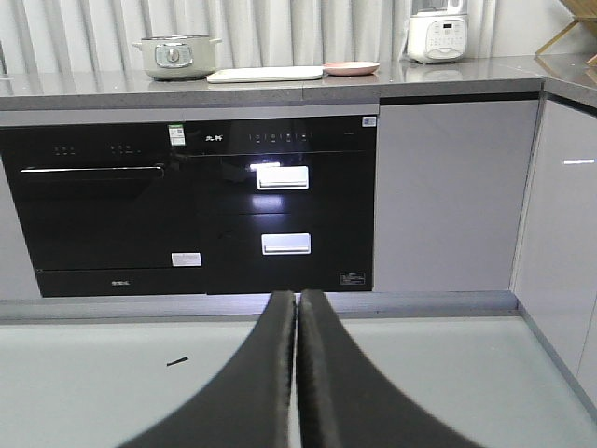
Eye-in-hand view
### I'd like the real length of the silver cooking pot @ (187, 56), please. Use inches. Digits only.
9.2

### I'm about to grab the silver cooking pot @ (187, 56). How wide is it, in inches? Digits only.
5.3

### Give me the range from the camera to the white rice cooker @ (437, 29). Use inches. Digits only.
65.4

